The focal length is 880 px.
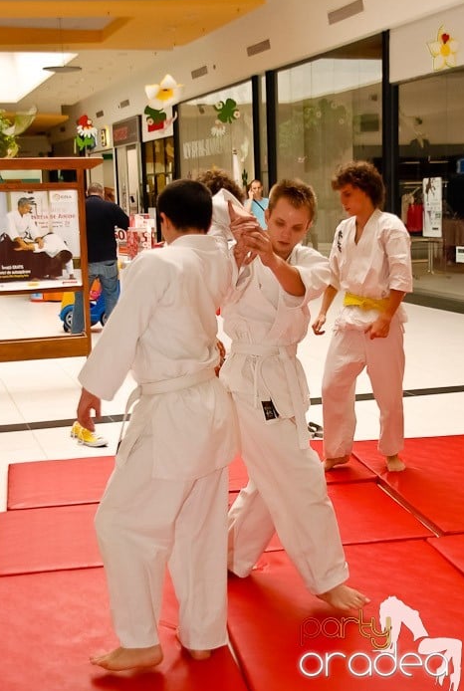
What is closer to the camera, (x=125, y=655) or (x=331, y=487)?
(x=125, y=655)

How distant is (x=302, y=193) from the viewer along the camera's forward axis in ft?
9.86

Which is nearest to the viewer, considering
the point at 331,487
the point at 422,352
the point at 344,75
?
the point at 331,487

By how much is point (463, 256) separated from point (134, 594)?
29.7 feet

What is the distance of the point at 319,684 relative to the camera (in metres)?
2.48

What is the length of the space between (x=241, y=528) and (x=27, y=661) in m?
0.89

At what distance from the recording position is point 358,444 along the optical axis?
16.1 feet

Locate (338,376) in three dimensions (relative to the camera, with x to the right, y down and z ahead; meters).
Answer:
(0.52, 0.15, 4.31)

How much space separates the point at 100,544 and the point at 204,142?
16.8 m

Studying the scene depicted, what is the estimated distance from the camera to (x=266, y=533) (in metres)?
3.17

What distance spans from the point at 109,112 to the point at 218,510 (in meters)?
23.8

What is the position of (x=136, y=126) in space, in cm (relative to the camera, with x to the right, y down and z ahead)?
(-245, -563, 2271)

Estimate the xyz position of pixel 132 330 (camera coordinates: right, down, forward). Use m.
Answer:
(-0.27, -0.04, 2.42)

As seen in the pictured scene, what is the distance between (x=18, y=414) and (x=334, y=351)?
102 inches

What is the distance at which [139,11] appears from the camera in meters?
13.5

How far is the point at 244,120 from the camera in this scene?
16.3 m

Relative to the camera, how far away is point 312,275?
295 centimetres

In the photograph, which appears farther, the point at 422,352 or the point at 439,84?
the point at 439,84

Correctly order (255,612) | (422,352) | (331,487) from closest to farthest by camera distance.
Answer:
(255,612)
(331,487)
(422,352)

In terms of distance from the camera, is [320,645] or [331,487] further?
[331,487]

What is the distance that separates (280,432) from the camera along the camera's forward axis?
2898mm

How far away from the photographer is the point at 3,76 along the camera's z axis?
22.6 m

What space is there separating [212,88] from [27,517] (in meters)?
14.7
